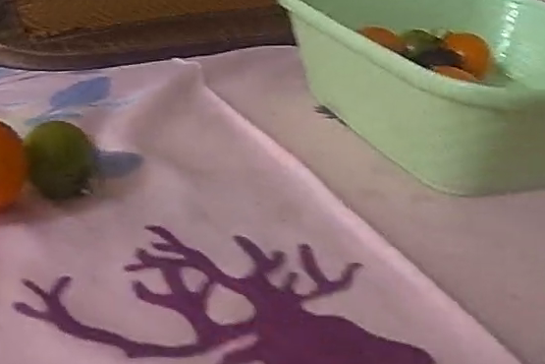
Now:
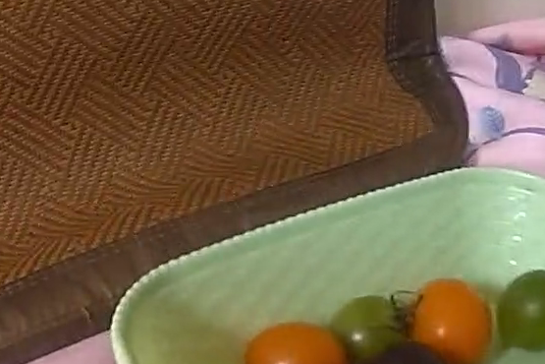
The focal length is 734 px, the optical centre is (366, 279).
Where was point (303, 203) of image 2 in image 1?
hidden
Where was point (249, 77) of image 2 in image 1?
out of view
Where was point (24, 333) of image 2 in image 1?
[181, 41]
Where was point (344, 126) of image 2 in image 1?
out of view
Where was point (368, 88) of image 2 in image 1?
out of view
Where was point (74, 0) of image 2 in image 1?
out of view
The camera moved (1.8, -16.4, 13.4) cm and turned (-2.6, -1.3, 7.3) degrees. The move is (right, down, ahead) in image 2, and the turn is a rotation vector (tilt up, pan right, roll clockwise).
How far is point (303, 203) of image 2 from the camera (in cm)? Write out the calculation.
In image 1: hidden, so can't triangulate
Depth ≈ 33.5 cm
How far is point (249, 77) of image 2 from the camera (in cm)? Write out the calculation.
In image 1: out of view, so can't triangulate
Depth ≈ 36.0 cm
